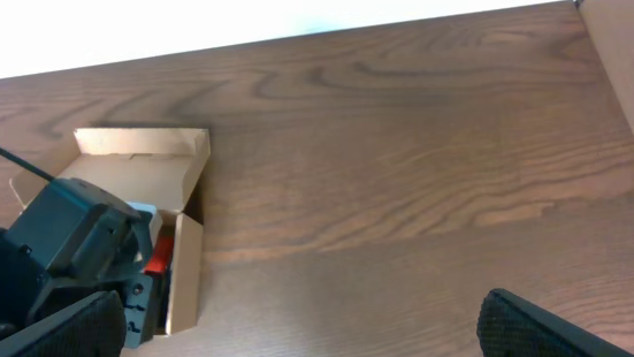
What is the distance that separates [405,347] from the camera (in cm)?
48.7

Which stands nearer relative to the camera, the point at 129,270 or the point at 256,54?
the point at 129,270

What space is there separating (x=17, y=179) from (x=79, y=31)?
0.237 m

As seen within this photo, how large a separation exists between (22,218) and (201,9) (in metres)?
0.404

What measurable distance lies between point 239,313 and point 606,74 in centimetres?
67.6

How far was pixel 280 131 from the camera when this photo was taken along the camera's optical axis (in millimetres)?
571

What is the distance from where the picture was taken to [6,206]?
523 mm

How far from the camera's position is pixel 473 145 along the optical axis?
1.878 ft

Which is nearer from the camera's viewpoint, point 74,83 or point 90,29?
point 90,29

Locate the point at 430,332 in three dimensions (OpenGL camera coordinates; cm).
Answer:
(14.9, -20.2, -49.3)

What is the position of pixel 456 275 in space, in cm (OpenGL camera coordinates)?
(18.9, -13.3, -51.6)

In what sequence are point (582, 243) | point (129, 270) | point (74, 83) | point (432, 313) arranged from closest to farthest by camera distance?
point (129, 270) → point (432, 313) → point (582, 243) → point (74, 83)

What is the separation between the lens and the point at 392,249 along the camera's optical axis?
1.718 feet

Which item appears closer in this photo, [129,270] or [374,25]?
[129,270]

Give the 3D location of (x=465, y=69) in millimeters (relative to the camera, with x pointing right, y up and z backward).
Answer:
(238, 175, -611)

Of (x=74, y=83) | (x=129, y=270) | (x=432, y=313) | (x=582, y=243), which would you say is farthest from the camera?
(x=74, y=83)

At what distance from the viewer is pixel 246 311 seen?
493 mm

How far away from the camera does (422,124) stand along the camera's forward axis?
0.580m

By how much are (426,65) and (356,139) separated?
176mm

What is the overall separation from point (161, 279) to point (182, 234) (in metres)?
0.060

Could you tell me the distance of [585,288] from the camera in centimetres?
51.7

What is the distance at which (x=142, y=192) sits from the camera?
453mm

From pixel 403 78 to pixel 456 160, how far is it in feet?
0.505
